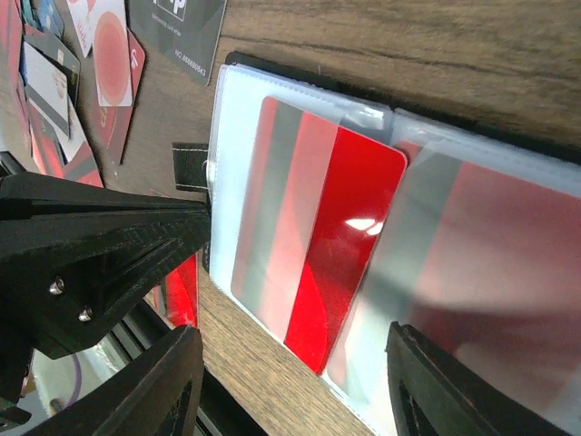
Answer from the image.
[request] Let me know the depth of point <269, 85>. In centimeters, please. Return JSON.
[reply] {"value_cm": 11}
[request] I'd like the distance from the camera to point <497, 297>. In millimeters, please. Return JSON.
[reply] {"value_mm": 80}
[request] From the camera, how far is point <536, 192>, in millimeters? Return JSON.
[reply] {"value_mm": 71}
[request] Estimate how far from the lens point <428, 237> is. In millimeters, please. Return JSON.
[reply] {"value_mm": 87}
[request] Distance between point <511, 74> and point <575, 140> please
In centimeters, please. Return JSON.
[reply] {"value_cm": 2}
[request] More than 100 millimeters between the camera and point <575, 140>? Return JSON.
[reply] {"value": false}
